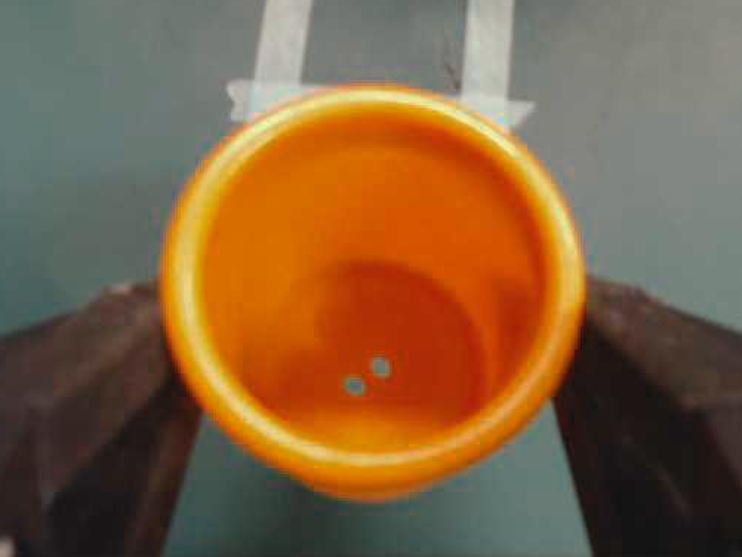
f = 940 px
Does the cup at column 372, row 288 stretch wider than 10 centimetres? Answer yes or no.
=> no
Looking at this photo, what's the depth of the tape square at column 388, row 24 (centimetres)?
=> 22.5 centimetres
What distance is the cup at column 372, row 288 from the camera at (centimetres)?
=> 16.3 centimetres
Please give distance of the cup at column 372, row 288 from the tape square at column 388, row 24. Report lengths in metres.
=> 0.087 metres
